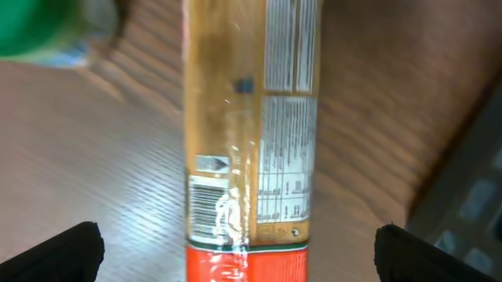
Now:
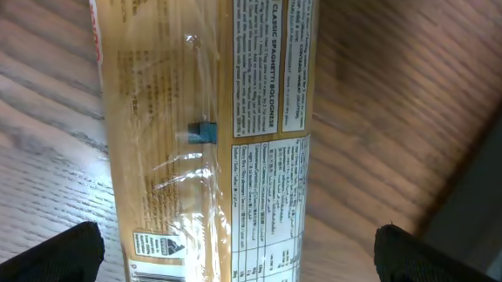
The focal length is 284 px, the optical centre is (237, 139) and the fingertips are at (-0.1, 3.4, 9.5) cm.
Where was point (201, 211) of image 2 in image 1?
[239, 141]
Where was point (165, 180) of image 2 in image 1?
[217, 117]
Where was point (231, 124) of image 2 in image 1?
[262, 81]
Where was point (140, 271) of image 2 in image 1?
[196, 183]
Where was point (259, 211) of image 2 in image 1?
[278, 145]
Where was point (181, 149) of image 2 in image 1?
[229, 96]
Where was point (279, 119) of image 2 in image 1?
[293, 82]
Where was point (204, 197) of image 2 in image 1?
[242, 130]
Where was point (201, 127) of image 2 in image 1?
[243, 81]
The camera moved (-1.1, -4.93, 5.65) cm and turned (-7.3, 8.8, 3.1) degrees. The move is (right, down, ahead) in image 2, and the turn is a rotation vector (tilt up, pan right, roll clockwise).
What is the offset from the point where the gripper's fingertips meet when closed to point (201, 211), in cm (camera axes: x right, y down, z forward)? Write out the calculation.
Same point in image 1: (239, 141)
Lens distortion: small
With the camera's turn undone = (239, 141) rotated by (7.3, -8.8, -3.1) degrees = (194, 106)
Parallax in y = 106 - 211 = -105 px
Pixels from centre = 106 - 139 = -33 px
Depth = (focal length * move down - pixels from centre * move ahead) / parallax = (284 * (-4.93) - (-33) * 5.65) / (-105) = (-1400.12 - (-186.45)) / (-105) = -1213.67 / (-105) = 11.6 cm
Right of the camera = (x - centre x) * depth / focal length = (201 - 237) * 11.6 / 284 = -1.5 cm
Down from the camera = (y - centre y) * depth / focal length = (211 - 139) * 11.6 / 284 = 2.9 cm
Offset = (right, down, depth) - fingertips = (-1.5, 2.9, 11.6) - (-0.1, 3.4, 9.5) = (-1.4, -0.5, 2.1) cm
Would the fingertips close on that exact spot? no
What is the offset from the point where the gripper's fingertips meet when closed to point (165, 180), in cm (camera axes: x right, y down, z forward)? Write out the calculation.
Same point in image 1: (217, 117)
Lens distortion: small
With the camera's turn undone = (217, 117) rotated by (7.3, -8.8, -3.1) degrees = (169, 81)
Parallax in y = 81 - 180 = -99 px
Pixels from centre = 81 - 139 = -58 px
Depth = (focal length * move down - pixels from centre * move ahead) / parallax = (284 * (-4.93) - (-58) * 5.65) / (-99) = (-1400.12 - (-327.7)) / (-99) = -1072.42 / (-99) = 10.8 cm
Right of the camera = (x - centre x) * depth / focal length = (165 - 237) * 10.8 / 284 = -2.7 cm
Down from the camera = (y - centre y) * depth / focal length = (180 - 139) * 10.8 / 284 = 1.6 cm
Offset = (right, down, depth) - fingertips = (-2.7, 1.6, 10.8) - (-0.1, 3.4, 9.5) = (-2.6, -1.8, 1.3) cm
Would the fingertips close on that exact spot? no
